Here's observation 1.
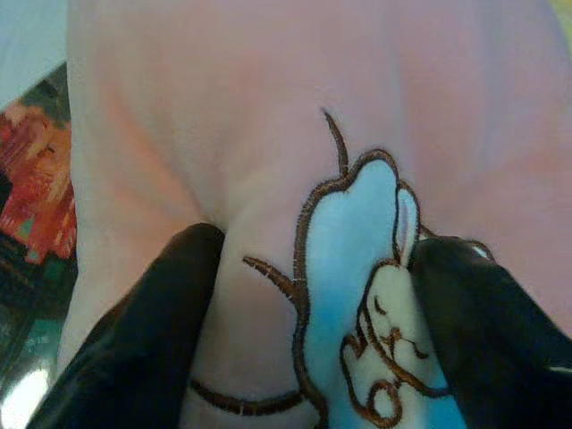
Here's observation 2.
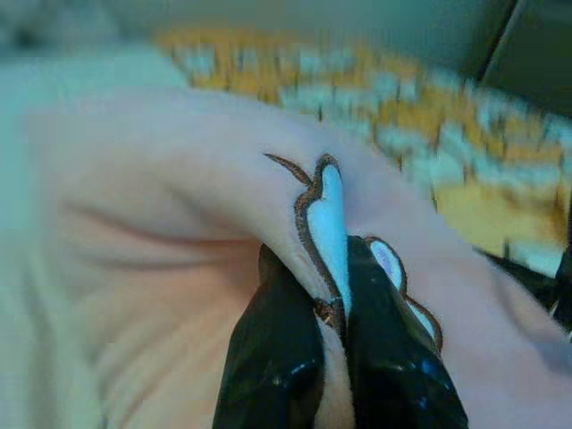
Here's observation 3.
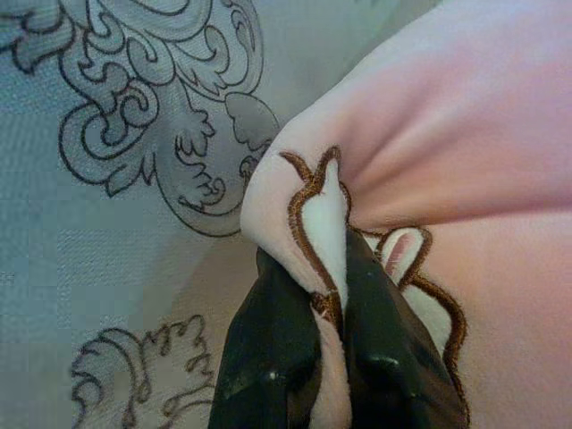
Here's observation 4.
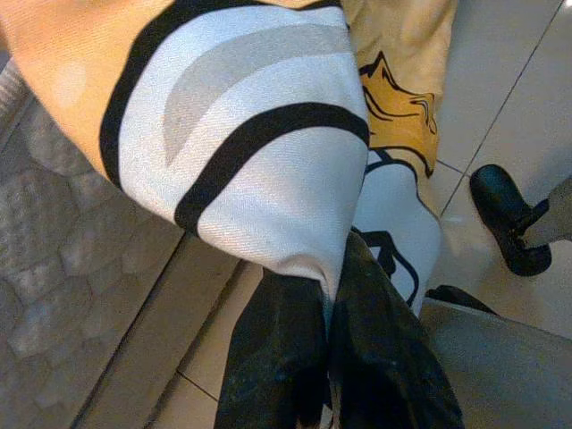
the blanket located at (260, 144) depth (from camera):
6.7 cm
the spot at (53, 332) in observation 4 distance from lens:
27.9 cm
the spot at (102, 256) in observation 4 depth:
27.8 cm
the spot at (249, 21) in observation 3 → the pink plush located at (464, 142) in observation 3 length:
11.3 cm
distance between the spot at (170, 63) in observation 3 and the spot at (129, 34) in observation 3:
1.5 cm
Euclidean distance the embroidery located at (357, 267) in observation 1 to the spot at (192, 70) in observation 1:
6.3 cm
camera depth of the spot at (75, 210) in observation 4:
23.1 cm
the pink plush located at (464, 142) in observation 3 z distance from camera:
9.5 cm
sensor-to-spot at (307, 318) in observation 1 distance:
7.2 cm
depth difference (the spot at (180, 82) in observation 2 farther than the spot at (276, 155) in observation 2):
68.7 cm
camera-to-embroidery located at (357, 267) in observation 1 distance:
8.1 cm
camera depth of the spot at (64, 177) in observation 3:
10.0 cm
